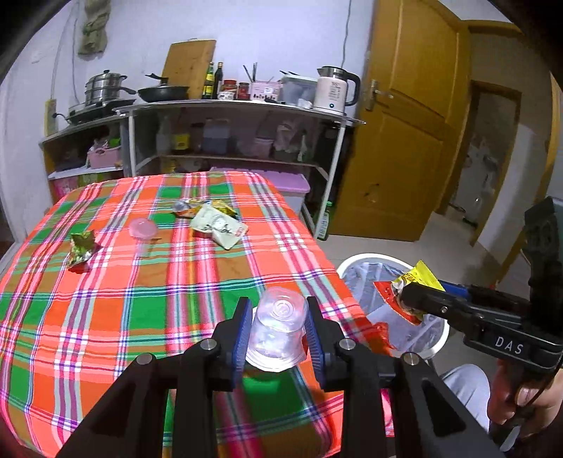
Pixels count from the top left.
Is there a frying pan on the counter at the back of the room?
Yes, there is a dark frying pan on the back counter.
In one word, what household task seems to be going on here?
Tidying
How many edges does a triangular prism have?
A triangular prism has nine edges.
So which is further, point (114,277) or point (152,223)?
point (152,223)
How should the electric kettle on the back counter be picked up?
By its black handle, keeping it upright.
